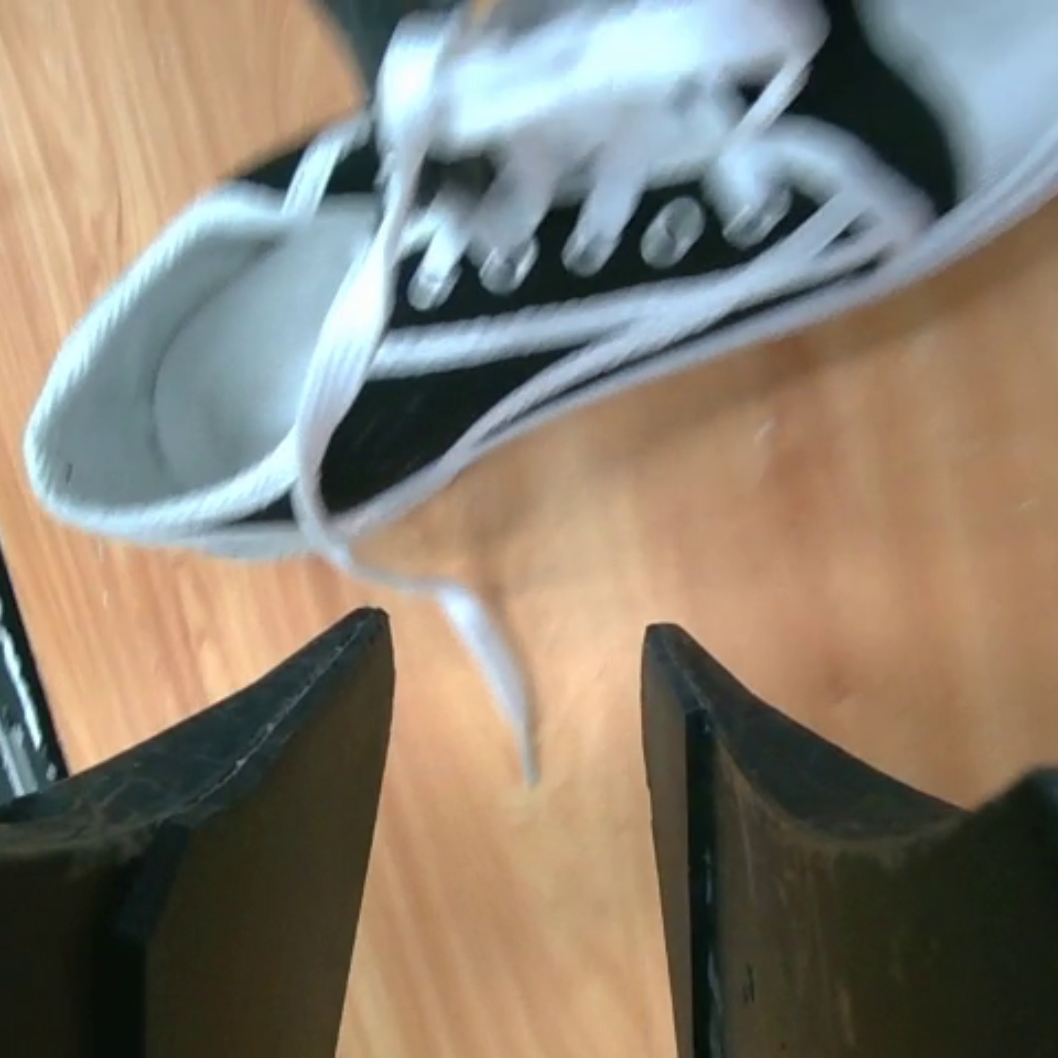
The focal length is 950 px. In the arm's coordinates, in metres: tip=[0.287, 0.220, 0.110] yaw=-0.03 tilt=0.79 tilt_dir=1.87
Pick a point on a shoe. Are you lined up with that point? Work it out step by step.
Shoe: at (757, 155)
Going straight down, the gripper lands at: (649, 541)
Gap right in the picture ≈ 0.033 m
Gap up in the picture ≈ 0.078 m
Picture right, in the arm's axes = (cos(yaw), sin(yaw)) = (cos(-0.03), sin(-0.03)) = (1.000, -0.030)
Picture up, in the arm's axes = (-sin(yaw), cos(yaw)) = (0.030, 1.000)
Move = gap right × picture right + gap up × picture up = 0.033 × (1.000, -0.030) + 0.078 × (0.030, 1.000) = (0.035, 0.077) m
Goal = tip + move = (0.287, 0.220) + (0.035, 0.077) = (0.322, 0.297) m
Distance to move = √(0.035² + 0.077²) = 0.085 m
Lined up (within 0.02 m)? 0.085 ≥ 0.02, so no
